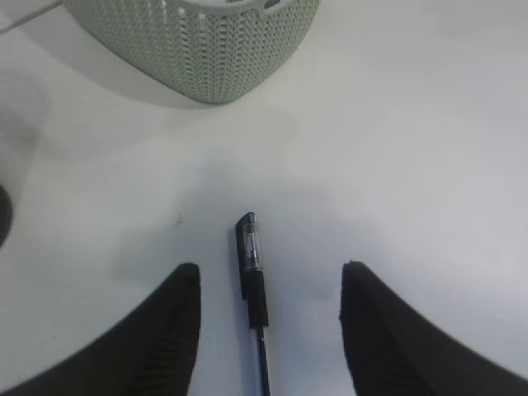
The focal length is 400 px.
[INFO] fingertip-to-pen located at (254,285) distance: 0.112m.
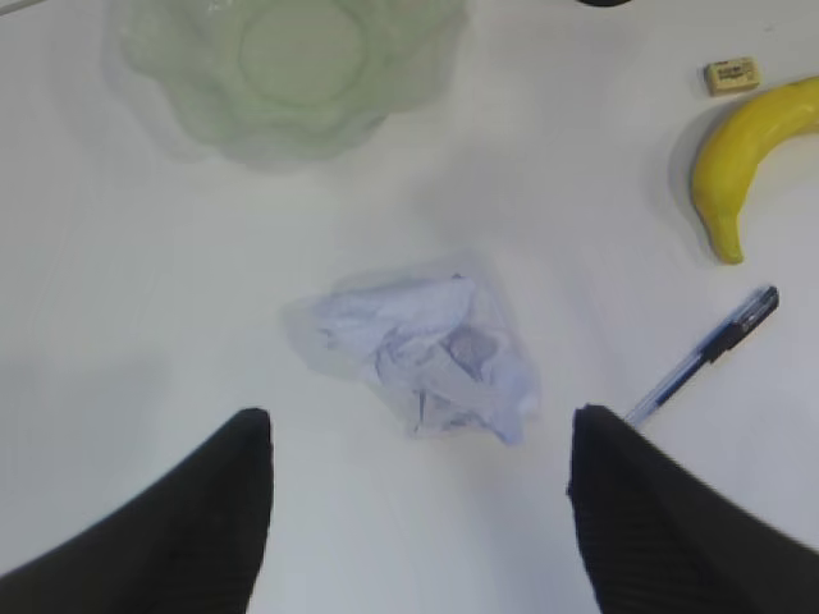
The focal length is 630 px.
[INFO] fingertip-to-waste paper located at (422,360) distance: 0.217m.
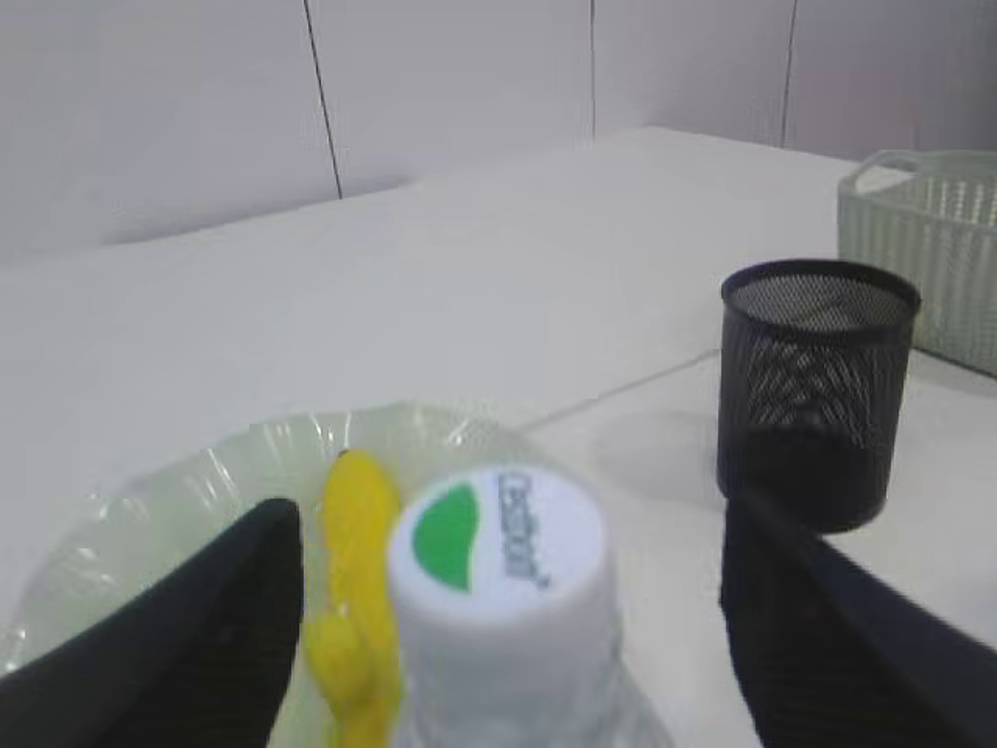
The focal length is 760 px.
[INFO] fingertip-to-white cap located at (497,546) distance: 0.019m.
